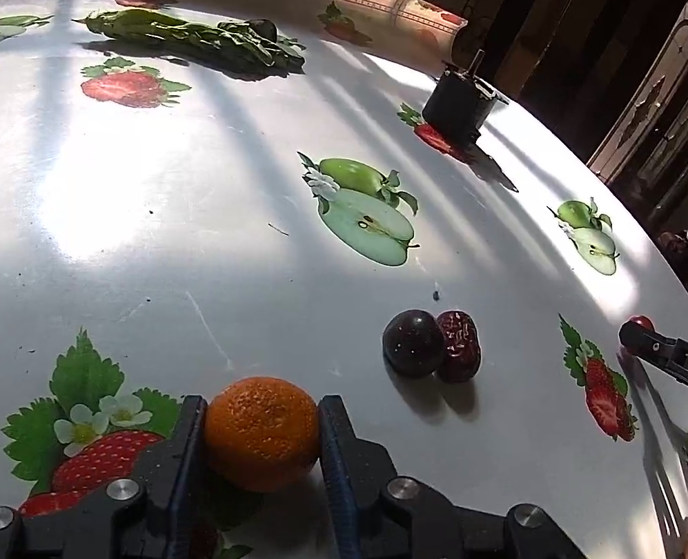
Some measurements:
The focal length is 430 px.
which of the point at (41,472) and the point at (332,29) does the camera see from farther away
point at (332,29)

I need to know which of the point at (304,12) and the point at (72,408) is farther from the camera.
point at (304,12)

Is the separation between the point at (534,154) and the camera under 90 cm? Yes or no?
yes

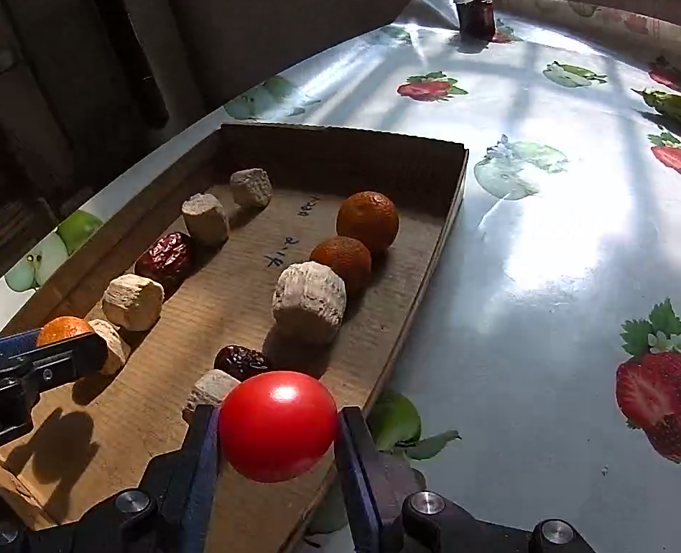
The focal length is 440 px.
which of the point at (345,150) and the point at (32,21) does the camera see from farther away
point at (32,21)

I need to know which of the point at (444,149) and the point at (142,429) is farther from the camera.
point at (444,149)

Is the separation between the point at (573,98) and the camera under 80 cm? Yes or no?
yes

